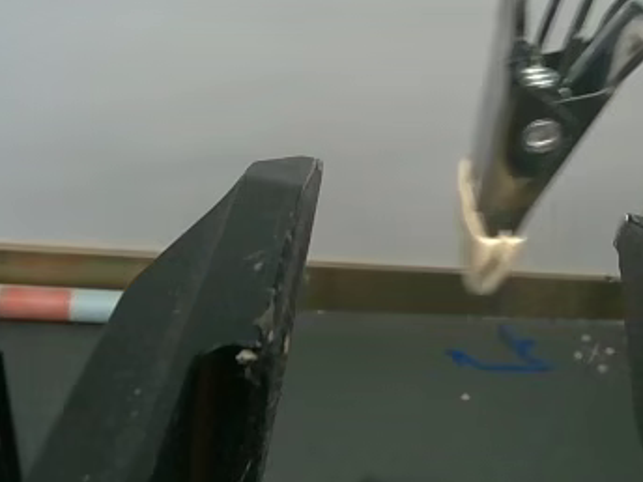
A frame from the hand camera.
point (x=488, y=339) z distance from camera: 898 mm.
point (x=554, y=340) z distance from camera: 889 mm.
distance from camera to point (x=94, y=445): 65 mm.
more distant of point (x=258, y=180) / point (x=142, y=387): Point (x=258, y=180).
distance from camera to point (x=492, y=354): 880 mm.
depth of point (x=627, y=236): 105 mm.
